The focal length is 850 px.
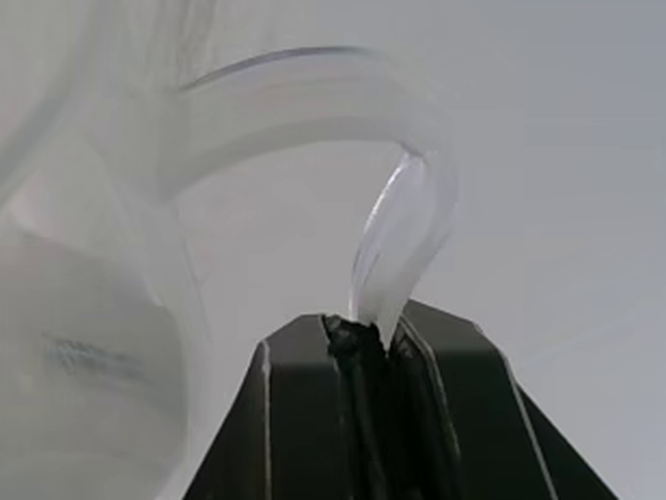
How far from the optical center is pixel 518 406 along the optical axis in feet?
0.224

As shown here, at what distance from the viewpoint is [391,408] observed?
0.073m

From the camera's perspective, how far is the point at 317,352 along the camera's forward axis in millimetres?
74

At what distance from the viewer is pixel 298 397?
6.8cm

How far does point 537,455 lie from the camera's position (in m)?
0.064

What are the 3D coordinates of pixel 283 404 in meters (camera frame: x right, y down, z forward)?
(-0.004, 0.012, 0.067)

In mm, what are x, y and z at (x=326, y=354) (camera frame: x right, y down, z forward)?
(-1, 9, 74)

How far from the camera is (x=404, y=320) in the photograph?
79mm

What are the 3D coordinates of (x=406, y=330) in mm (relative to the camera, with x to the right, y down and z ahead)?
(6, 7, 77)

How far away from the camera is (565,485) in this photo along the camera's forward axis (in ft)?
0.206

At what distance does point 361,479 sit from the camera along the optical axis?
2.48 inches

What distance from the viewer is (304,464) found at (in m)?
0.061
